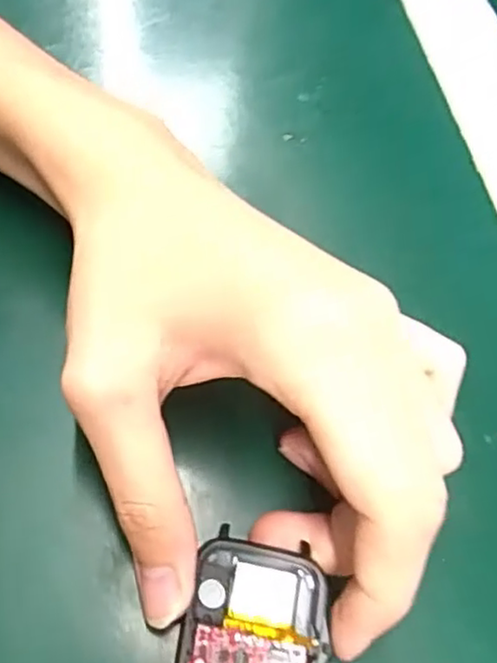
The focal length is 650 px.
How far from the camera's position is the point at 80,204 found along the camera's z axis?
0.648 ft

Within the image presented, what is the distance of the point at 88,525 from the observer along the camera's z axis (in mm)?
194

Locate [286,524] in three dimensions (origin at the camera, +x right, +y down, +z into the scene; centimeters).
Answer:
(1.0, 5.6, 19.5)

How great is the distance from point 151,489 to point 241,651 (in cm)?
5.1

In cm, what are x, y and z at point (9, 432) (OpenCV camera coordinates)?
(-7.8, 3.3, 20.3)

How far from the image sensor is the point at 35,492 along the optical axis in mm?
193

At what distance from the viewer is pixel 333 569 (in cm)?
19.0

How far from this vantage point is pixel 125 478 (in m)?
0.173

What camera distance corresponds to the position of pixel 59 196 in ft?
0.668

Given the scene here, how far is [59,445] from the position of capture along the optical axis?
0.199 m

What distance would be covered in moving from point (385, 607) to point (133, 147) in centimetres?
14.7

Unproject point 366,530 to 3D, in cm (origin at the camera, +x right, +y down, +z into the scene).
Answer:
(2.7, 4.7, 16.2)

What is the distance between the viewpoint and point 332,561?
0.189 m

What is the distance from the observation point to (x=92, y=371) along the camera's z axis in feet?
0.567
